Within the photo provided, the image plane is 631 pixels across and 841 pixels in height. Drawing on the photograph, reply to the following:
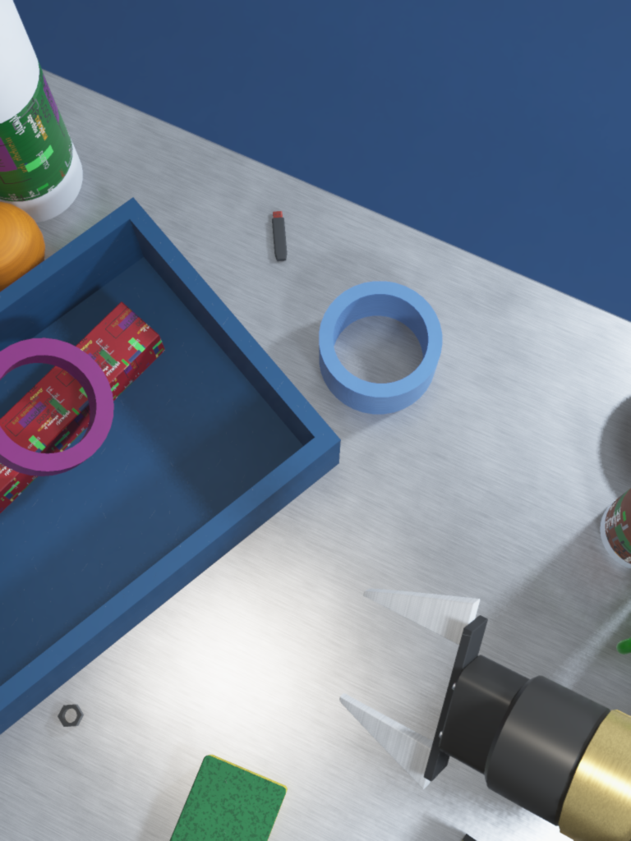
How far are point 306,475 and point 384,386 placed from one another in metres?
0.094

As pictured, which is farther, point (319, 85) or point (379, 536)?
point (319, 85)

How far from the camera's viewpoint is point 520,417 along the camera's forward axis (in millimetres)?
896

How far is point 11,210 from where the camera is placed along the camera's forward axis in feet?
2.894

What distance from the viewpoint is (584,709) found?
0.595 meters

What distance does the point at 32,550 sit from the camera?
0.865 meters

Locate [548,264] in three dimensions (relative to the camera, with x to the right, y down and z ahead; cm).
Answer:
(41.9, -28.1, 195.5)

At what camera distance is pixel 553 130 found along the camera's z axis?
6.659ft

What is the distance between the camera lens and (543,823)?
2.657ft

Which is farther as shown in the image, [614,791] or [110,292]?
[110,292]

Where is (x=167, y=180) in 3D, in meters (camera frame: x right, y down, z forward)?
(-0.130, -0.211, 0.957)

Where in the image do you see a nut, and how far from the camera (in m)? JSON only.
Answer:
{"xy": [63, 712], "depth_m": 0.826}

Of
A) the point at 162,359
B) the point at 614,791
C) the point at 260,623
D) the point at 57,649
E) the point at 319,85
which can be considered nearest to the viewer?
the point at 614,791

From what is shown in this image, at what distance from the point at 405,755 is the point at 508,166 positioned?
60.34 inches

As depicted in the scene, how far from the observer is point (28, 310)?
87.2 cm

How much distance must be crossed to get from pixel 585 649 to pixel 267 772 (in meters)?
0.262

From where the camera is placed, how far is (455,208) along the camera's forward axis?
6.518 feet

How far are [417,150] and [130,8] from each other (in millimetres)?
630
